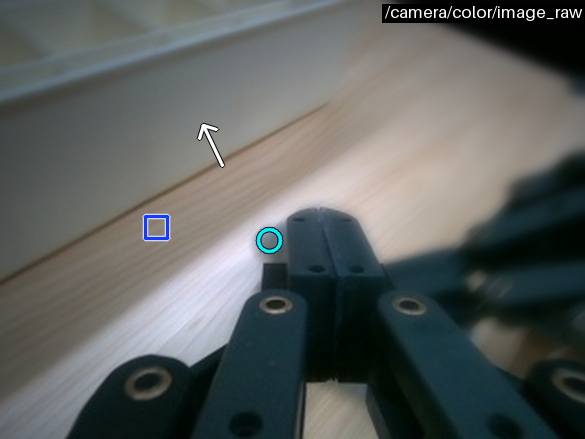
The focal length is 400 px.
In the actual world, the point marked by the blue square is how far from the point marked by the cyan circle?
Approximately 54 mm.

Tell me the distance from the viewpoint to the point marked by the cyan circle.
Approximately 177 mm.

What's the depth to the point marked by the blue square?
Approximately 184 mm.

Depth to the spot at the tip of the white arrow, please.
Approximately 186 mm.

